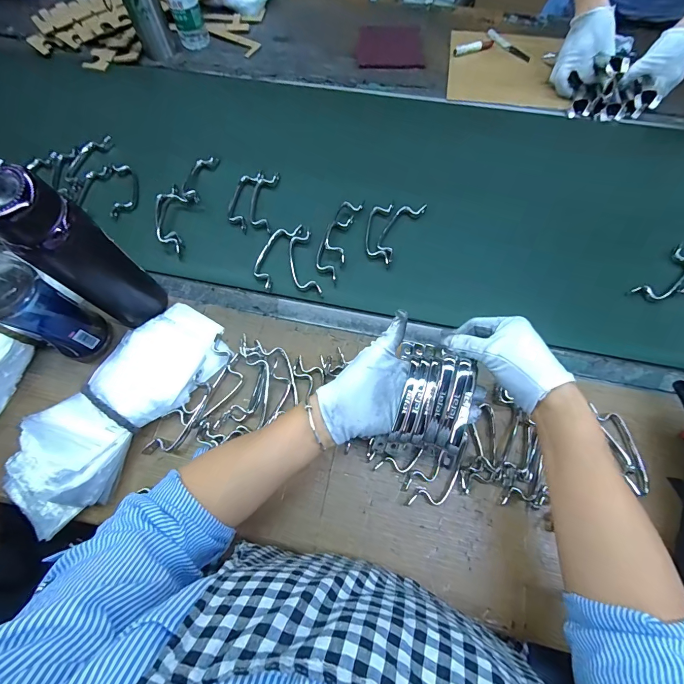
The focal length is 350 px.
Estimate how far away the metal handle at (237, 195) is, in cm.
60.5
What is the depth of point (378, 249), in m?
0.571
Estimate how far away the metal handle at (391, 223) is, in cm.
57.9
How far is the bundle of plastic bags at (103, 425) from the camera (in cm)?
45.9
